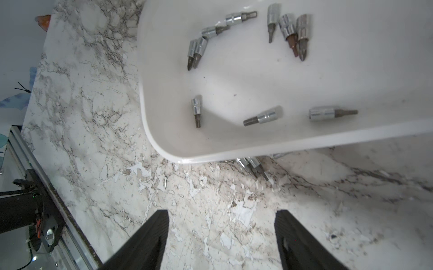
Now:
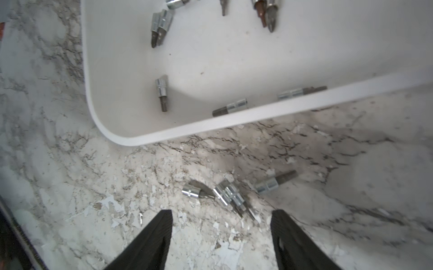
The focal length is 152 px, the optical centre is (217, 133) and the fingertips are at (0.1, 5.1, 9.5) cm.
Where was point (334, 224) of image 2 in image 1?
[339, 184]
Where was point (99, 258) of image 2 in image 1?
[125, 217]
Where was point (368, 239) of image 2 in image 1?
[369, 197]
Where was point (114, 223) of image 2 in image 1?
[141, 186]
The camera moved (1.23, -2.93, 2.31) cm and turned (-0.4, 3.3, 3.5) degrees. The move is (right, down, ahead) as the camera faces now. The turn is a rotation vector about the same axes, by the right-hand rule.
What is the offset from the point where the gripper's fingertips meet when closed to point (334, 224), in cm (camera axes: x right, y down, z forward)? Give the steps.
Match in image 1: (339, 184)
Lens distortion: small
Corrected for the turn = (339, 184) rotated by (0.4, -3.3, -3.5) degrees = (328, 174)
Parallax in y = 174 - 224 = -50 px
Pixels from centre = 174 - 133 = 41 px
Depth = (focal length · move down - pixels from centre · move ahead) / parallax = (152 · (-2.93) - 41 · 2.31) / (-50) = (-445.36 - 94.71) / (-50) = -540.07 / (-50) = 10.8 cm
Right of the camera ≈ 8.3 cm
Down from the camera ≈ 6.1 cm
Offset = (right, down, depth) - fingertips = (8.3, 6.1, 10.8) - (0.1, 5.1, 9.5) = (8.2, 1.0, 1.3) cm
Would closing now pinch that exact spot? no
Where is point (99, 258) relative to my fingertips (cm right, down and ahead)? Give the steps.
Match in image 1: (125, 217)
Lens distortion: small
Corrected for the turn = (125, 217) rotated by (0.4, -3.3, -3.5) degrees = (119, 225)
Parallax in y = 225 - 258 = -33 px
Pixels from centre = 225 - 133 = 92 px
Depth = (focal length · move down - pixels from centre · move ahead) / parallax = (152 · (-2.93) - 92 · 2.31) / (-33) = (-445.36 - 212.52) / (-33) = -657.88 / (-33) = 19.9 cm
Right of the camera ≈ -15.6 cm
Down from the camera ≈ 15.3 cm
Offset = (right, down, depth) - fingertips = (-15.6, 15.3, 19.9) - (0.1, 5.1, 9.5) = (-15.7, 10.2, 10.4) cm
Would closing now pinch that exact spot? no
